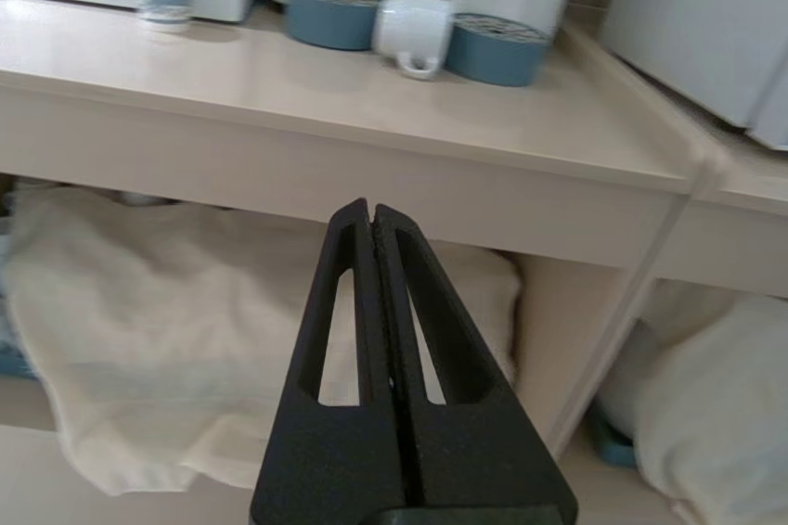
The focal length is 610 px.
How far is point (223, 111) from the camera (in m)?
0.522
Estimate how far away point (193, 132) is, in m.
0.535
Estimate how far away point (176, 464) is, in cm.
78.9
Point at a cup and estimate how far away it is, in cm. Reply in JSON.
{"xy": [416, 32], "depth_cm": 64.5}
